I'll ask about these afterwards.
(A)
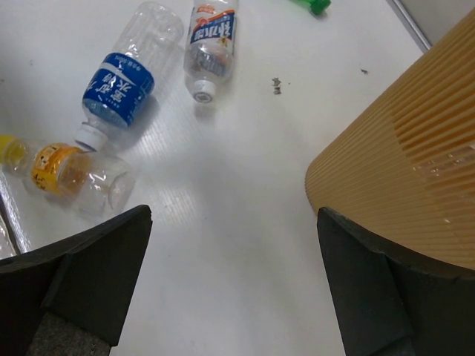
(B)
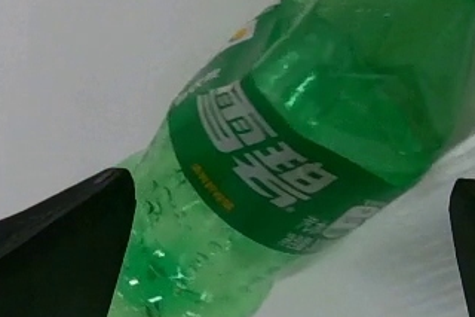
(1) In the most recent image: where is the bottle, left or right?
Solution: Right
